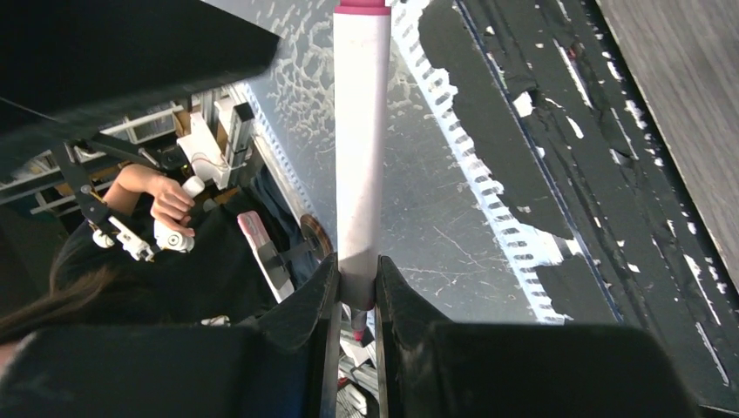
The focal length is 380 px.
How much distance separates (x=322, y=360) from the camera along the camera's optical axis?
69 mm

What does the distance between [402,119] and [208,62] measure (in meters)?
0.23

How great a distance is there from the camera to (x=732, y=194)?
0.541 feet

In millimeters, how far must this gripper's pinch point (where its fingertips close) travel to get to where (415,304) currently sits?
62

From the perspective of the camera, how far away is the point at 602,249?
226 mm

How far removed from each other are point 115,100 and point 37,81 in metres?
0.02

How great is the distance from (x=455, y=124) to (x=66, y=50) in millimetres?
228

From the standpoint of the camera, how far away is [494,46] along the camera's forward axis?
22.3cm

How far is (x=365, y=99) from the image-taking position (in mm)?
86

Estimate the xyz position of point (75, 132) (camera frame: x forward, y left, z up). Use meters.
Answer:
(0.108, 0.084, 0.024)

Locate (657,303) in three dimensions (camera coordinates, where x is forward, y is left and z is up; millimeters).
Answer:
(213, -167, -51)

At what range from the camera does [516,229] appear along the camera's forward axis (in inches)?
10.73

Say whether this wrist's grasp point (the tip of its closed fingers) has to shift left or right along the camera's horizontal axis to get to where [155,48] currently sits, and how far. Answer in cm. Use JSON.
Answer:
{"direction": "left", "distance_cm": 5.6}

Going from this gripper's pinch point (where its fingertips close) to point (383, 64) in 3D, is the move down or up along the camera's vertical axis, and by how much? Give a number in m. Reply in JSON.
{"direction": "up", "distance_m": 0.051}

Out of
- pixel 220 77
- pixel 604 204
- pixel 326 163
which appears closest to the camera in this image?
pixel 220 77

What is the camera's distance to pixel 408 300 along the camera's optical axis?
9.2 cm

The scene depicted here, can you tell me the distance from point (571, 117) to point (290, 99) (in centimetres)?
35.9

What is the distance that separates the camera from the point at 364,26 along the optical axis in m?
0.08

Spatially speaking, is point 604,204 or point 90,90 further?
point 604,204

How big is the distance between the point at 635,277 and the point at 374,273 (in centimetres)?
18.6

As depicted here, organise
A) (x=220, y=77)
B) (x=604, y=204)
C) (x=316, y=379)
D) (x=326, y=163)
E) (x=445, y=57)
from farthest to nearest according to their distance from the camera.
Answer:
(x=326, y=163) → (x=445, y=57) → (x=604, y=204) → (x=220, y=77) → (x=316, y=379)

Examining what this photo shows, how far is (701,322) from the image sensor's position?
0.20 metres

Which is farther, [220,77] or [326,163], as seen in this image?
[326,163]

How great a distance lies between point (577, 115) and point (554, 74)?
0.083 ft

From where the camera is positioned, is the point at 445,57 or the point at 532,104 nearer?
the point at 532,104

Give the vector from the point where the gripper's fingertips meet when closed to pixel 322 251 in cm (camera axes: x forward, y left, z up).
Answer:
(46.0, 6.6, -4.3)

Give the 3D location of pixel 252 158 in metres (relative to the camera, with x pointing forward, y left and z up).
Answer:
(0.816, 0.244, 0.121)
